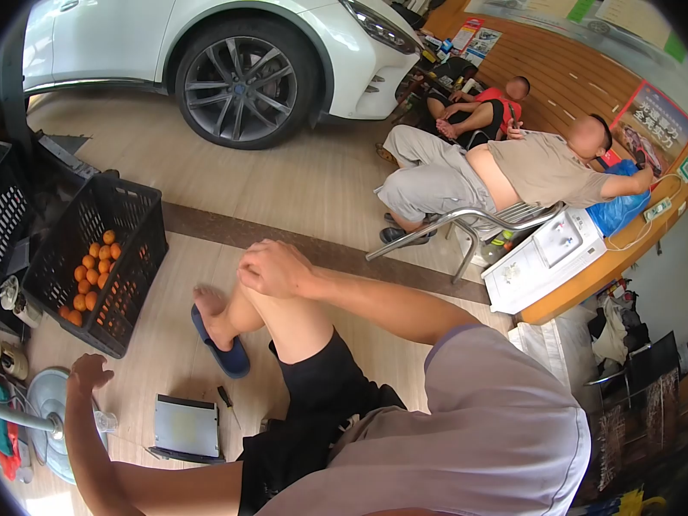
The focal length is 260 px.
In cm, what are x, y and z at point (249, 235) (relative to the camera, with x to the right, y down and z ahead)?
(-38.1, -9.0, 101.3)

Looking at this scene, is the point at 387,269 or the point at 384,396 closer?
the point at 384,396

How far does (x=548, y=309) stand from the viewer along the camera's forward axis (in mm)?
1210

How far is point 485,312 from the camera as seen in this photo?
1327 millimetres

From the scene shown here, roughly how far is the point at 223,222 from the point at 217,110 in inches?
26.03

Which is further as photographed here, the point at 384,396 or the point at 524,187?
the point at 524,187

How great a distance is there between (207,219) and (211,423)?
78.5 cm

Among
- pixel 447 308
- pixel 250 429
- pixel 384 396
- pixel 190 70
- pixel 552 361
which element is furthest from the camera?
pixel 552 361

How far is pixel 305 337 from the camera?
1.427 ft

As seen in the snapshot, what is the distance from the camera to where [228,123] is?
111.9 centimetres

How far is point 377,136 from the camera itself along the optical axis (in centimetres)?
190.0

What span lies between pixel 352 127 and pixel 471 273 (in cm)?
130.9

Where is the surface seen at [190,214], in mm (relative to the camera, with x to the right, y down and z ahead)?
(-638, -187, 957)

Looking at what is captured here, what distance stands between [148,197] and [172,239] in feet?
0.79

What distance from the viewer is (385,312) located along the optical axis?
0.38 meters

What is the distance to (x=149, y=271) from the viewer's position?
69.9 centimetres

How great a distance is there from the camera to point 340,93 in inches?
41.39

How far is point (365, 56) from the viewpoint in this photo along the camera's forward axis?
89.2 centimetres

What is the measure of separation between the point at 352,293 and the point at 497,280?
132.9cm

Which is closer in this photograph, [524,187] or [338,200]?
[524,187]

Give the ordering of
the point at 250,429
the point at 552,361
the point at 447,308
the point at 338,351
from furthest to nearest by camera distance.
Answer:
the point at 552,361
the point at 250,429
the point at 338,351
the point at 447,308

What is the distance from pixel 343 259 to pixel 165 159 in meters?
1.00

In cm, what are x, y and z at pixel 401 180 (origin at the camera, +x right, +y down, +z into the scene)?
(19.6, -26.6, 86.0)
